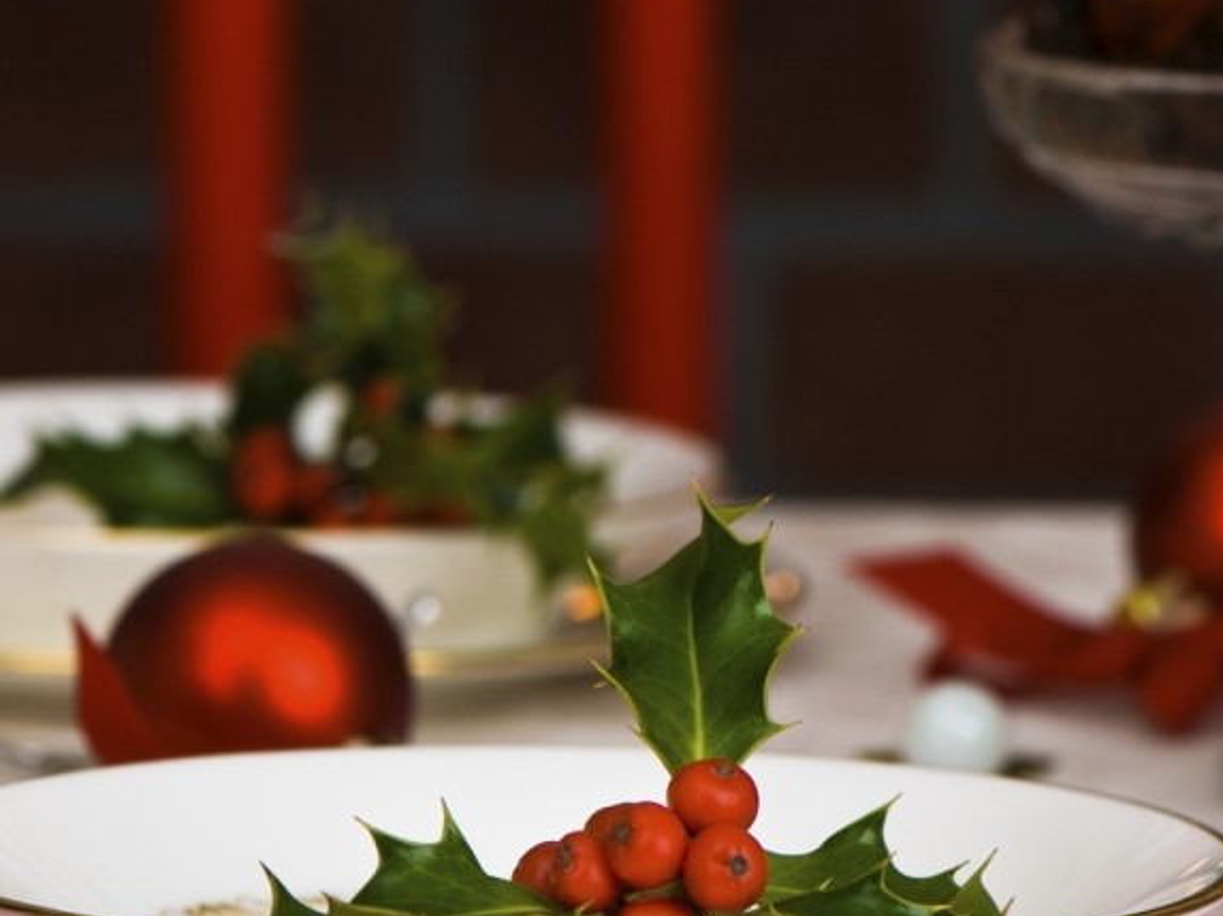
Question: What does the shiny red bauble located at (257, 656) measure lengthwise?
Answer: 5.7 centimeters

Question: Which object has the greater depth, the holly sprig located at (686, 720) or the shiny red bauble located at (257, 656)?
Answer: the shiny red bauble

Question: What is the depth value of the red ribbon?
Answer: 114.2 centimeters

